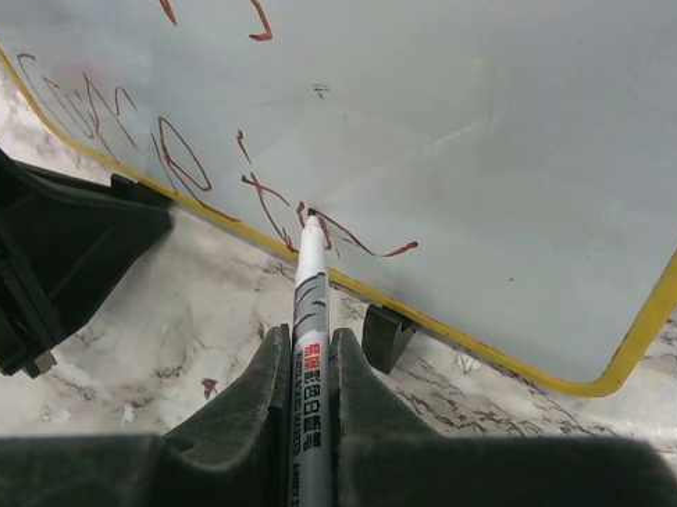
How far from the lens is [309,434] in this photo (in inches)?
3.94

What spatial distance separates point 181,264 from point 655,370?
0.209 m

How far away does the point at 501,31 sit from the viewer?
0.351 ft

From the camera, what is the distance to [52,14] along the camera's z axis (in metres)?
0.200

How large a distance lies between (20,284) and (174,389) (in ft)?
0.283

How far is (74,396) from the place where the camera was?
27.0 cm

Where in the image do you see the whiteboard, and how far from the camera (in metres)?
[519, 143], 0.123 metres

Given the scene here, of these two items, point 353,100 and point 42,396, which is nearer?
point 353,100

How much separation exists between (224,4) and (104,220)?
0.125 m

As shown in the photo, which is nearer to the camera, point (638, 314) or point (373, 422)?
point (373, 422)

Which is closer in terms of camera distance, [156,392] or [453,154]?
[453,154]

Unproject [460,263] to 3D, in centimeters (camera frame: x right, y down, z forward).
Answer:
(3.7, 0.3, 16.6)

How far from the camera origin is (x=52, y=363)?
0.205 meters

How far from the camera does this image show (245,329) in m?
0.247

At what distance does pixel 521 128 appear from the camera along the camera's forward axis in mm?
120

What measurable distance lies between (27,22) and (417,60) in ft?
0.574

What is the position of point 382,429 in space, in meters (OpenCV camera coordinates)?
(0.007, 0.027, 0.082)

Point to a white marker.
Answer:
(310, 309)

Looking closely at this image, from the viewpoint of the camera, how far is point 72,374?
0.899ft
